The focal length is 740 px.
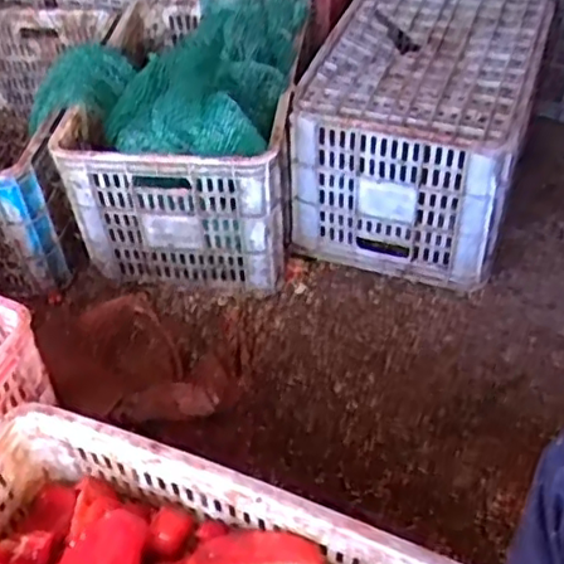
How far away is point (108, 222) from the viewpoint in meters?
1.181

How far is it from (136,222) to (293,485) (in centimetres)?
47.2

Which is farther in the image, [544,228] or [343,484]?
[544,228]

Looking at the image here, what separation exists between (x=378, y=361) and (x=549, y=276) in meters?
0.348

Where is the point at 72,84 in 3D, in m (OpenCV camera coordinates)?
(-0.341, -0.321, 1.180)

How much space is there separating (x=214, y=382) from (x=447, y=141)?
48.6 centimetres

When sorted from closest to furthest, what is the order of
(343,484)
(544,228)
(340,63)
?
1. (343,484)
2. (340,63)
3. (544,228)

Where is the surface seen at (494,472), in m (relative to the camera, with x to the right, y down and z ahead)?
(0.289, 0.261, 1.036)

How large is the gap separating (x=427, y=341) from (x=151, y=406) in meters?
0.450

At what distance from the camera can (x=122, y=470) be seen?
0.777 meters

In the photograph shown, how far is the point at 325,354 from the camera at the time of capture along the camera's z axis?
1181mm

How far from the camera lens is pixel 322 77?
119.4 cm

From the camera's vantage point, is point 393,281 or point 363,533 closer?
point 363,533

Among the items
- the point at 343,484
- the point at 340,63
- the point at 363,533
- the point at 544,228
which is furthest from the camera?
the point at 544,228

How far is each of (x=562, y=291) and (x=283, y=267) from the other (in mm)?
456

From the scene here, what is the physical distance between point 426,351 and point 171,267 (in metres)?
0.437

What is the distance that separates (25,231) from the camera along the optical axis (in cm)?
116.6

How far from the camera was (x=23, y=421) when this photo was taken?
76.8 cm

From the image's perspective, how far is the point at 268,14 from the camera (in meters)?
1.234

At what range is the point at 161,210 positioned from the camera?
1145mm

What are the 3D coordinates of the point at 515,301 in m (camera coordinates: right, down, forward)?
(0.381, 0.031, 1.233)

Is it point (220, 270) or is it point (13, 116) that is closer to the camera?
point (220, 270)

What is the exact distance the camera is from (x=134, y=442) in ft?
2.399
